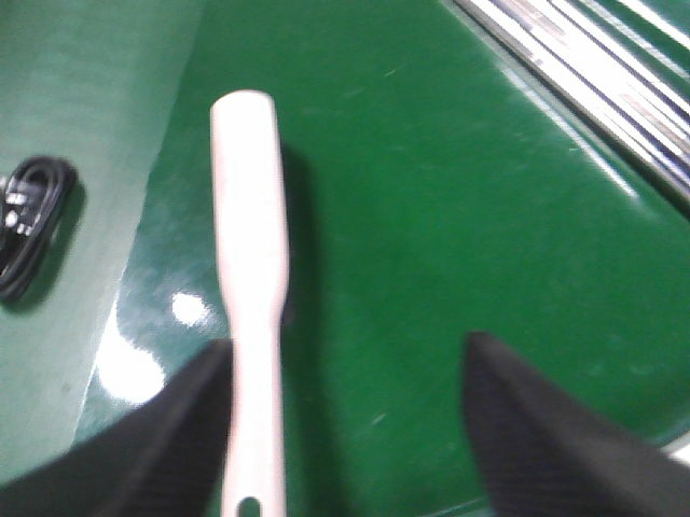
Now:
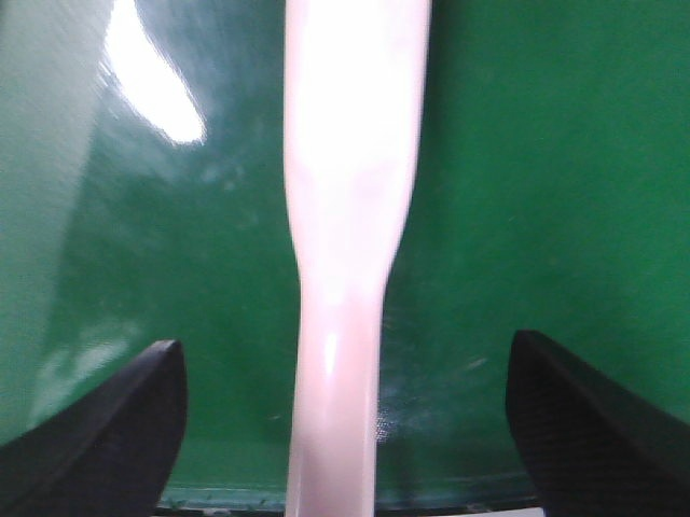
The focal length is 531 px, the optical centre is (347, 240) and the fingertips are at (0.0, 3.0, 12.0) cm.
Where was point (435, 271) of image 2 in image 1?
[334, 355]
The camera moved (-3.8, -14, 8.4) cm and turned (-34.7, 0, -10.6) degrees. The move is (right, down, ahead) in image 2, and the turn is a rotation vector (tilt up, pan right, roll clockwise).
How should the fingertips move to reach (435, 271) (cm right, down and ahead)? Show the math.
Same point in image 1: (334, 355)
Lens distortion: small
Without the rotation = (334, 355) rotated by (34.7, 0, 10.6) degrees = (343, 17)
Parallax in y = 17 − 271 = -254 px
Pixels from centre = 17 − 240 = -223 px
Depth = (focal length × move down − pixels from centre × move ahead) / parallax = (531 × (-14) − (-223) × 8.4) / (-254) = (-7434 − (-1873.2)) / (-254) = -5560.8 / (-254) = 21.9 cm
Right of the camera = (x − centre x) × depth / focal length = (435 − 347) × 21.9 / 531 = 3.6 cm
Down from the camera = (y − centre y) × depth / focal length = (271 − 240) × 21.9 / 531 = 1.3 cm
Offset = (right, down, depth) − fingertips = (3.6, 1.3, 21.9) − (0.0, 3.0, 12.0) = (3.6, -1.7, 9.9) cm
Would closing now pinch that exact spot? no
